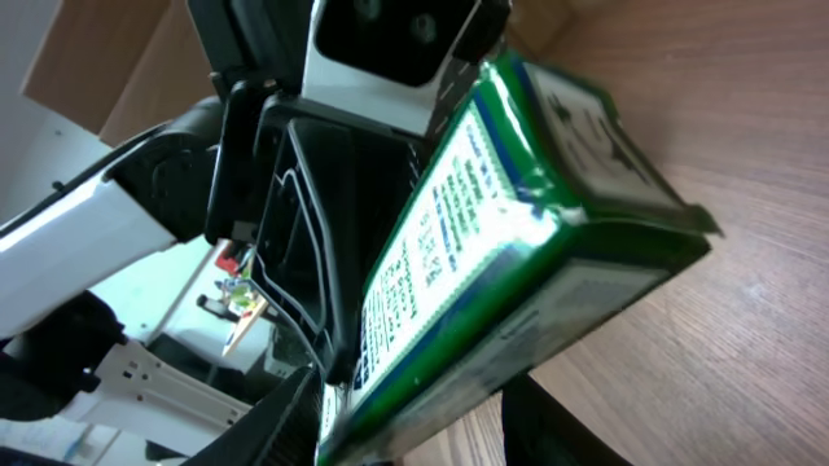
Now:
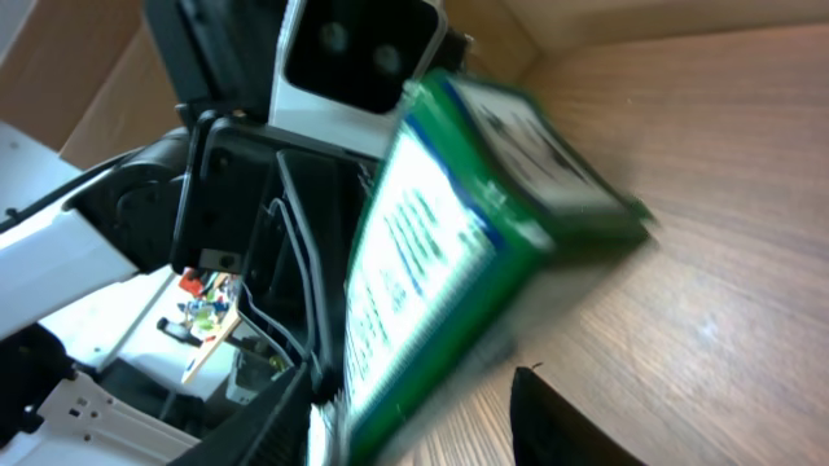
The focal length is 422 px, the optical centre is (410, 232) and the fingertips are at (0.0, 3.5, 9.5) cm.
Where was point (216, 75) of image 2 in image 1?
[250, 43]
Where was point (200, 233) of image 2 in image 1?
[232, 204]
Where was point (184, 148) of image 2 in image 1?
[216, 118]
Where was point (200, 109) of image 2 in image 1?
[233, 78]
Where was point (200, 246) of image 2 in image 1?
[232, 218]
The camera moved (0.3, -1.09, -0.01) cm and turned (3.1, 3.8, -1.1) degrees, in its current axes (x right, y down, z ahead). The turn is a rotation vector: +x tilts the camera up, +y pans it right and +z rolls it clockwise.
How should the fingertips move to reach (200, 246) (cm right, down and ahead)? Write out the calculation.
Match in image 1: (232, 218)
Lens distortion: small
With the camera's turn undone = (232, 218) rotated by (-3.1, -3.8, 1.1) degrees = (198, 237)
Shift in y = 237 - 246 = -9 px, too small to triangulate
Depth ≈ 16.3 cm
Right of the camera = (x - centre x) · depth / focal length = (200 - 410) · 16.3 / 422 = -8.1 cm
Down from the camera = (y - centre y) · depth / focal length = (246 - 232) · 16.3 / 422 = 0.5 cm
From the fingertips = (right, down, depth) - fingertips = (-8.1, 0.5, 16.3) - (0.0, 3.5, 9.5) = (-8.1, -3.0, 6.8) cm
Would the fingertips close on that exact spot? no
